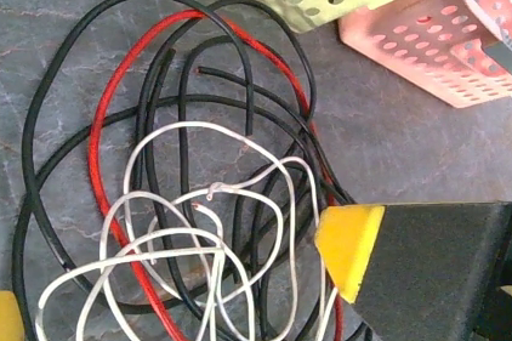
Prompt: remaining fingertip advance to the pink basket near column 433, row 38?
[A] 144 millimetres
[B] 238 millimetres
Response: B

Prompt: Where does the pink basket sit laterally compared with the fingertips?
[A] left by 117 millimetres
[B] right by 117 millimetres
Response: B

